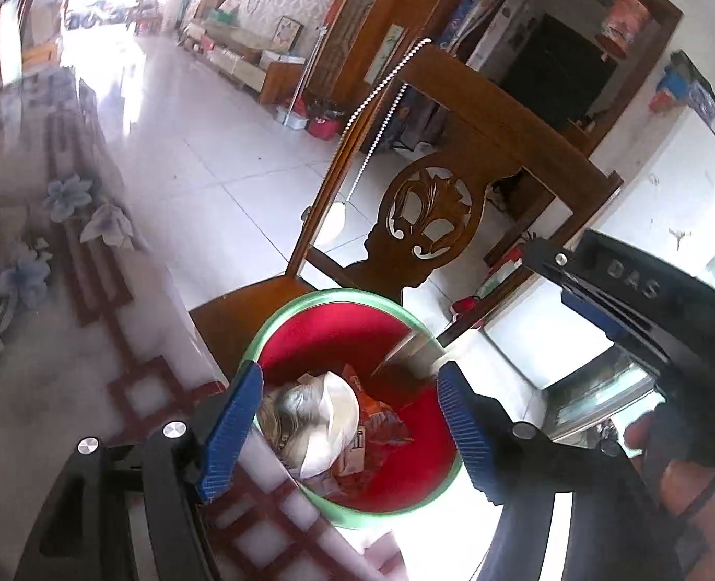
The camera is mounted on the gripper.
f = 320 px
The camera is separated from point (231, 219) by 127 centimetres.
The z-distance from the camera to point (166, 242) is 106 centimetres.
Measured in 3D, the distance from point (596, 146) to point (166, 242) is 206 centimetres.
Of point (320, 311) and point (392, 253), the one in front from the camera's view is point (320, 311).
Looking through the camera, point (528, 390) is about 140 centimetres away.
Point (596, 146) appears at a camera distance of 120 centimetres.
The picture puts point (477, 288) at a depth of 170 centimetres.
